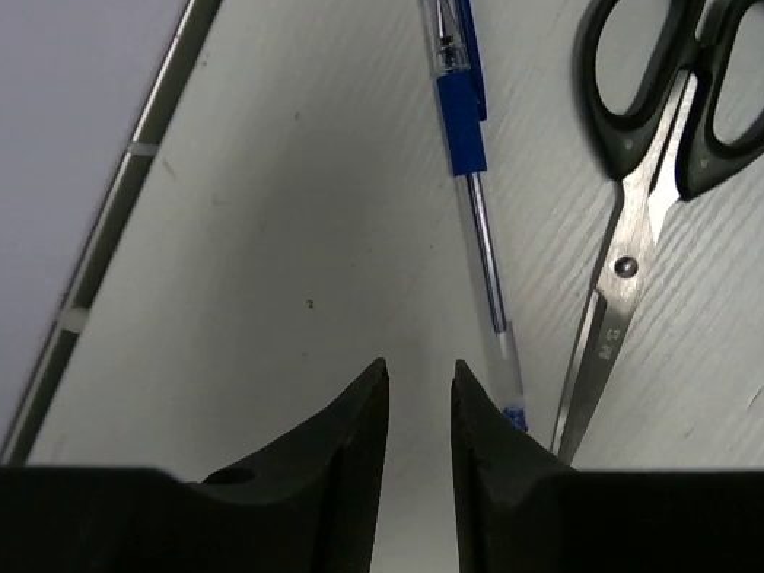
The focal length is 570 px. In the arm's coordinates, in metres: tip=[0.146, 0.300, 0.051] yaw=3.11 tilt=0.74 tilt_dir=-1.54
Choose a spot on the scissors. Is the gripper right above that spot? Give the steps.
Scissors: at (664, 152)
Spot straight below the gripper: (430, 343)
Offset right in the image ≈ 0.070 m
Offset up in the image ≈ 0.060 m
Image right, in the arm's axes = (cos(yaw), sin(yaw)) = (cos(3.11), sin(3.11)) = (-1.000, 0.032)
Image up, in the arm's axes = (-sin(yaw), cos(yaw)) = (-0.032, -1.000)
Move = offset right × image right + offset up × image up = 0.070 × (-1.000, 0.032) + 0.060 × (-0.032, -1.000) = (-0.072, -0.058) m
Goal = tip + move = (0.146, 0.300) + (-0.072, -0.058) = (0.074, 0.242) m
Length of the move = √((-0.072)² + (-0.058)²) = 0.092 m
Lined up (within 0.02 m)? 0.092 ≥ 0.02, so no
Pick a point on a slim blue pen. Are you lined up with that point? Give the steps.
Slim blue pen: at (457, 57)
Spot straight below the gripper: (430, 343)
Offset right in the image ≈ 0.008 m
Offset up in the image ≈ 0.087 m
Image right, in the arm's axes = (cos(yaw), sin(yaw)) = (cos(3.11), sin(3.11)) = (-1.000, 0.032)
Image up, in the arm's axes = (-sin(yaw), cos(yaw)) = (-0.032, -1.000)
Move = offset right × image right + offset up × image up = 0.008 × (-1.000, 0.032) + 0.087 × (-0.032, -1.000) = (-0.011, -0.087) m
Goal = tip + move = (0.146, 0.300) + (-0.011, -0.087) = (0.135, 0.213) m
Length of the move = √((-0.011)² + (-0.087)²) = 0.088 m
Lined up (within 0.02 m)? 0.088 ≥ 0.02, so no
